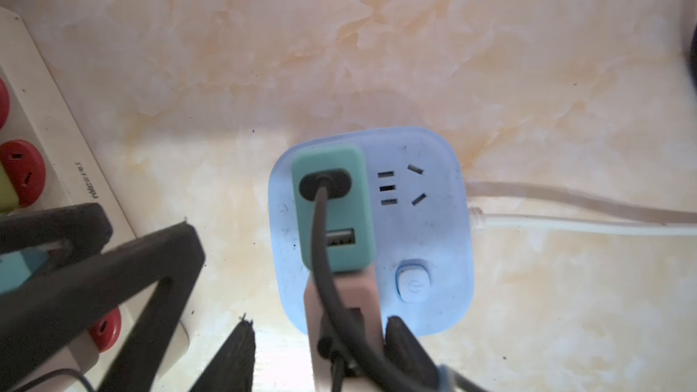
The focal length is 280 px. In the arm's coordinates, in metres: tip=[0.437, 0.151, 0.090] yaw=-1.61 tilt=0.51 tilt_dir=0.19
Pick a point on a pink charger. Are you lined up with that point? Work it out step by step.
Pink charger: at (363, 295)
Spot straight below the gripper: (320, 337)
Gap right in the image ≈ 0.014 m
Gap up in the image ≈ 0.014 m
Image right, in the arm's axes = (cos(yaw), sin(yaw)) = (cos(-1.61), sin(-1.61)) = (-0.039, -0.999)
Image up, in the arm's axes = (-sin(yaw), cos(yaw)) = (0.999, -0.039)
Move = gap right × image right + gap up × image up = 0.014 × (-0.039, -0.999) + 0.014 × (0.999, -0.039) = (0.013, -0.015) m
New position = tip + move = (0.437, 0.151) + (0.013, -0.015) = (0.450, 0.136) m
Distance to move = √(0.013² + (-0.015)²) = 0.01985 m
Lined up (within 0.02 m)? 0.01985 < 0.02, so yes
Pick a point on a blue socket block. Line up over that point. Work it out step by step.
Blue socket block: at (426, 218)
Spot straight below the gripper: (320, 337)
Gap right in the image ≈ 0.046 m
Gap up in the image ≈ 0.034 m
Image right, in the arm's axes = (cos(yaw), sin(yaw)) = (cos(-1.61), sin(-1.61)) = (-0.039, -0.999)
Image up, in the arm's axes = (-sin(yaw), cos(yaw)) = (0.999, -0.039)
Move = gap right × image right + gap up × image up = 0.046 × (-0.039, -0.999) + 0.034 × (0.999, -0.039) = (0.032, -0.047) m
New position = tip + move = (0.437, 0.151) + (0.032, -0.047) = (0.469, 0.104) m
Distance to move = √(0.032² + (-0.047)²) = 0.057 m
Lined up before moving (within 0.02 m)? 0.057 ≥ 0.02, so no
